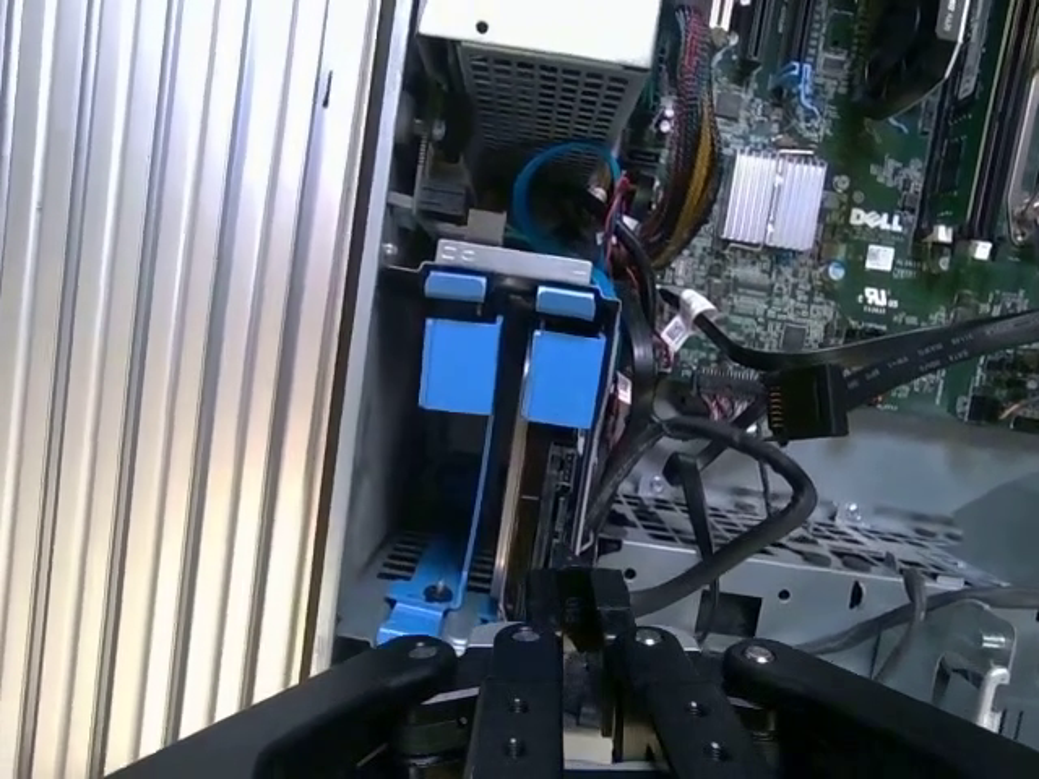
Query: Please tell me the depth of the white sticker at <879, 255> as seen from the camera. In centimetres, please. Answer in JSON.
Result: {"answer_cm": 31}
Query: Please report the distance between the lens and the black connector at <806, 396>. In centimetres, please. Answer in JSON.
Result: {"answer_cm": 12}
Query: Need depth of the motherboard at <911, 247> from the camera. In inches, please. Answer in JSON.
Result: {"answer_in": 12}
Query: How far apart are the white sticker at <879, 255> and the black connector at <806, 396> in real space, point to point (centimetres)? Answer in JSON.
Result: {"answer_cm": 24}
